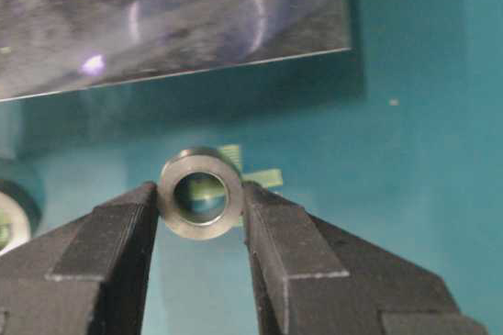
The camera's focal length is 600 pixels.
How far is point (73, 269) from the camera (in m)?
0.094
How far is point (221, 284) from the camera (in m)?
0.185
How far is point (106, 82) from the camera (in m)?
0.141
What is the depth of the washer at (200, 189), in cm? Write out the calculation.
Physical span ≈ 2.5 cm
Edges: (200, 148), (200, 240)
Apparent span = 240 - 148 = 92 px
Distance = focal length · physical span / apparent span = 600 · 2.5 / 92 = 16.3 cm
